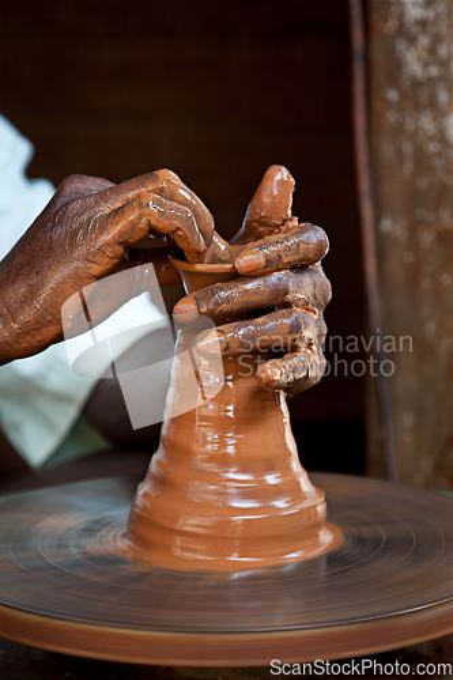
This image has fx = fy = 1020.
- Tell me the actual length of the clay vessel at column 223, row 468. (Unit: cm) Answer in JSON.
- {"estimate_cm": 24.0}
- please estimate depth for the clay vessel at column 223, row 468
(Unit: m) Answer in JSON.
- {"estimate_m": 0.789}
